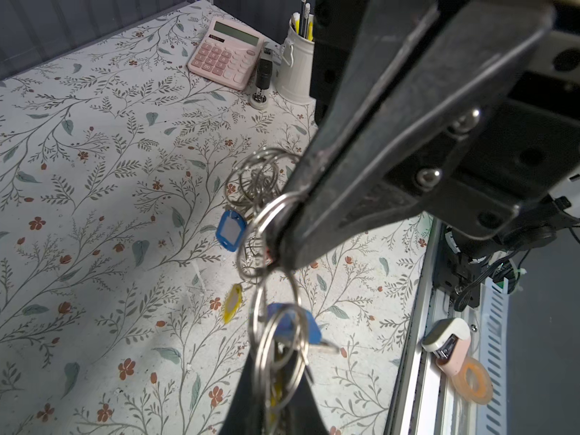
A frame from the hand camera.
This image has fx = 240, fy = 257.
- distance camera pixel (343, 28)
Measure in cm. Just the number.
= 9.5
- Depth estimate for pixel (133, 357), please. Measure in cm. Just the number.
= 24.5
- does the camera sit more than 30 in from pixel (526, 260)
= No.
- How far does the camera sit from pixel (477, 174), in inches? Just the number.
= 4.0
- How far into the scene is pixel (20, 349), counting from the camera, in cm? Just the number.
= 22.1
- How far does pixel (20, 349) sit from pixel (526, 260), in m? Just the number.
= 0.739
